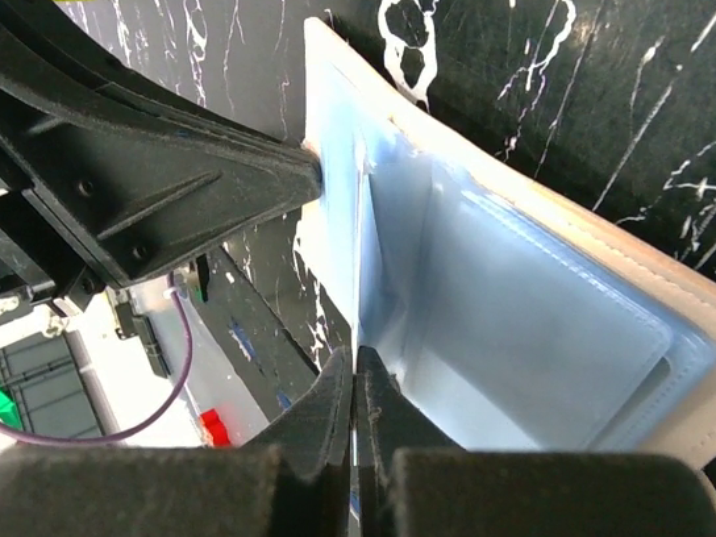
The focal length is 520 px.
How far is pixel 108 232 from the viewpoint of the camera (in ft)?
0.595

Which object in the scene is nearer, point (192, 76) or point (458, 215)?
point (458, 215)

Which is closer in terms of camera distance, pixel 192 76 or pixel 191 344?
pixel 192 76

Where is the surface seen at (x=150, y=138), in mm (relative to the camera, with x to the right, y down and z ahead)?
(-67, -42, 167)

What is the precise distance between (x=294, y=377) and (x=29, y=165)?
0.204 metres

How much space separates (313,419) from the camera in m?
0.090

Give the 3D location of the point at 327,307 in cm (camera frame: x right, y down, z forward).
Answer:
(-1.4, 1.8, 23.9)

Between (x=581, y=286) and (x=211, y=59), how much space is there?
218 millimetres

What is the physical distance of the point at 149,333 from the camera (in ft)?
2.719

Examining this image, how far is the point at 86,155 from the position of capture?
6.87 inches

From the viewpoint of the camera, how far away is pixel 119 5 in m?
0.355

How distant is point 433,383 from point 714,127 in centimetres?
11.0

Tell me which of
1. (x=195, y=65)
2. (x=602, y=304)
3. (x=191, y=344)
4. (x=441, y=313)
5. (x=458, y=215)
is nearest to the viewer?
(x=602, y=304)

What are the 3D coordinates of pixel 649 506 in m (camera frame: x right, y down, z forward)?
(0.018, 0.015, 0.031)

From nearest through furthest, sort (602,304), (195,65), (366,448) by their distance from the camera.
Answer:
(366,448) → (602,304) → (195,65)

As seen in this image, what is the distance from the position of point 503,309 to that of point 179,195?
0.119 m

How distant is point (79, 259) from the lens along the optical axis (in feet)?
0.619

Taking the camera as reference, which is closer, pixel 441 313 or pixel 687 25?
pixel 687 25

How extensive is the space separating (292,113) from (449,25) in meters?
0.093

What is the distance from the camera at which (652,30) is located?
0.294 ft

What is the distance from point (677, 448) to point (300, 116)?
162 millimetres

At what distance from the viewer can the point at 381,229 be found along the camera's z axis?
155 millimetres

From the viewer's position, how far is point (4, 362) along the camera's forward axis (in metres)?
2.556
